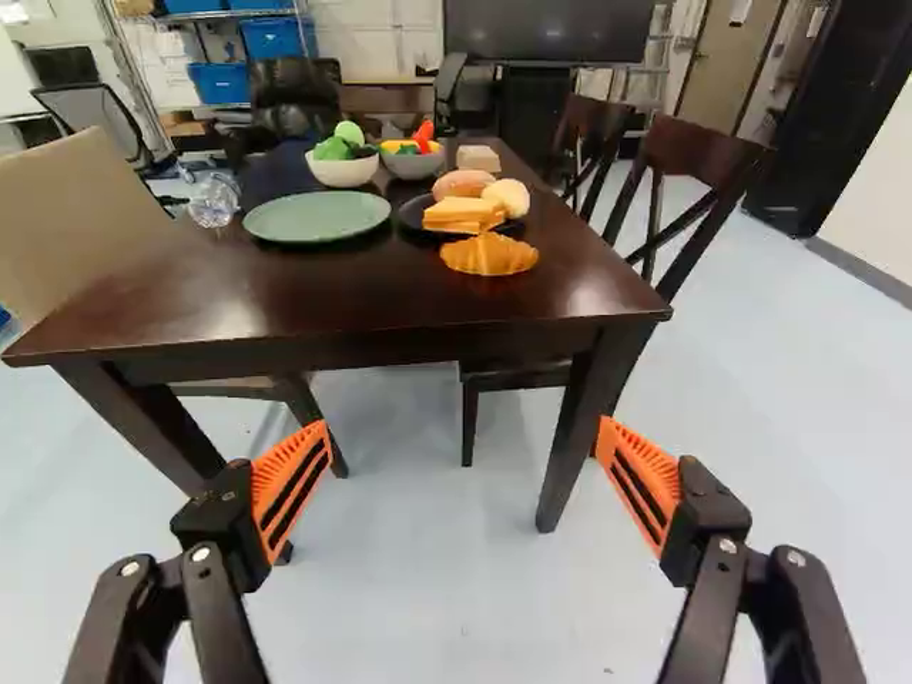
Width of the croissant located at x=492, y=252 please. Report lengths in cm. roughly 6 centimetres
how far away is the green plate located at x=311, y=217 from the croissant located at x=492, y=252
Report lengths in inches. roughly 15 inches
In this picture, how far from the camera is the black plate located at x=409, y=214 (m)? roughly 0.64 metres
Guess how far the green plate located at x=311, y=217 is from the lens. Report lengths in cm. roughly 64 centimetres
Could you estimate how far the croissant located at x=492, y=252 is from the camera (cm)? roughly 47 centimetres
